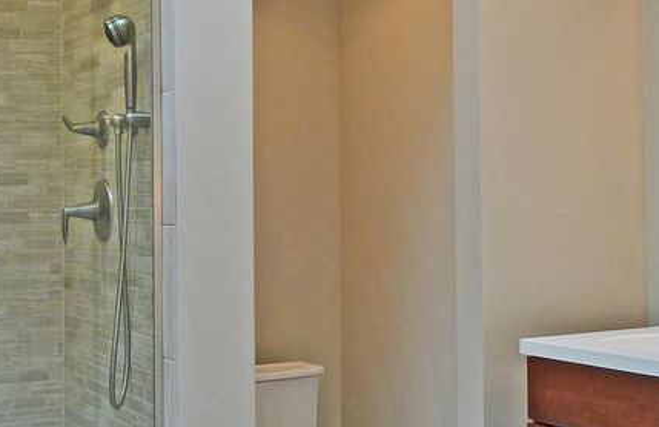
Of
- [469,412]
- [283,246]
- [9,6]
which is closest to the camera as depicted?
[9,6]

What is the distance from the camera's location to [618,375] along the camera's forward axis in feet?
8.60

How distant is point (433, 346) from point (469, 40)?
3.05ft

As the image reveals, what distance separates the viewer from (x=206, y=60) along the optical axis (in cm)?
269

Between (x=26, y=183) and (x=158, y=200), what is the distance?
0.31 meters

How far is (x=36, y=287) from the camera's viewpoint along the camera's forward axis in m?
2.57

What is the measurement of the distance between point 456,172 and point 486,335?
45 cm

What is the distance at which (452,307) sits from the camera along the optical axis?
10.9 feet

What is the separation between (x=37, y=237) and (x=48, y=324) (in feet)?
0.65

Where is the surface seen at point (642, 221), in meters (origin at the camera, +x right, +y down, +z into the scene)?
(0.90, 0.02, 3.29)

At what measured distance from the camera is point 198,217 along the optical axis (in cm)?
267

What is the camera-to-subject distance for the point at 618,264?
3.24m

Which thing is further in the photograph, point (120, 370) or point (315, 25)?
point (315, 25)

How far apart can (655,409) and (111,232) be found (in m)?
1.30

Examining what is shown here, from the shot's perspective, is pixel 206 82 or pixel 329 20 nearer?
pixel 206 82

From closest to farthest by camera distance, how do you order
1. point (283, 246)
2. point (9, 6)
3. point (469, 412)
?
point (9, 6)
point (469, 412)
point (283, 246)

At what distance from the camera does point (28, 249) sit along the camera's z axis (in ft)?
8.40

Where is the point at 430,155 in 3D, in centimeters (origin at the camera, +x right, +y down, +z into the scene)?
(30, -17, 341)

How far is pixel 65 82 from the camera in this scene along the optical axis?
8.56 ft

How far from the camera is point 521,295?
3071 millimetres

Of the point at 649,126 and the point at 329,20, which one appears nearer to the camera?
the point at 649,126

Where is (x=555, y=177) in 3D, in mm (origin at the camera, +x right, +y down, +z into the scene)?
(619, -99, 3131)

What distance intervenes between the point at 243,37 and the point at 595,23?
1.08 m
